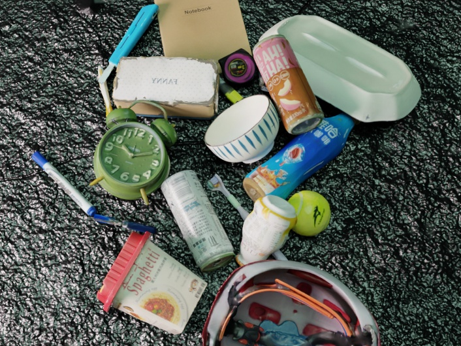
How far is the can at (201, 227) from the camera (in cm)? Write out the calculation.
Edges: (174, 174), (220, 266)
Real span across the line of sight ≈ 15.3 cm
Span in the image = sqrt((220 - 174)^2 + (266 - 174)^2) = 103 px
Focal length ≈ 600 px
Distance from the camera = focal length * real span / span in the image = 600 * 15.3 / 103 = 89.1 cm
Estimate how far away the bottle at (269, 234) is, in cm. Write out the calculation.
Edges: (280, 197), (242, 265)
Real span across the line of sight ≈ 11.0 cm
Span in the image = sqrt((280 - 242)^2 + (265 - 197)^2) = 78 px
Distance from the camera = focal length * real span / span in the image = 600 * 11.0 / 78 = 84.6 cm
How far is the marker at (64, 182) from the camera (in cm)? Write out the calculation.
Edges: (33, 152), (93, 213)
Real span across the line of sight ≈ 13.7 cm
Span in the image = sqrt((93 - 33)^2 + (213 - 152)^2) = 86 px
Distance from the camera = focal length * real span / span in the image = 600 * 13.7 / 86 = 95.6 cm
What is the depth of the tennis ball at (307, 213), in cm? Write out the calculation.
Edges: (309, 190), (309, 236)
Real span across the line of sight ≈ 6.7 cm
Span in the image = 236 - 190 = 46 px
Distance from the camera = focal length * real span / span in the image = 600 * 6.7 / 46 = 87.4 cm
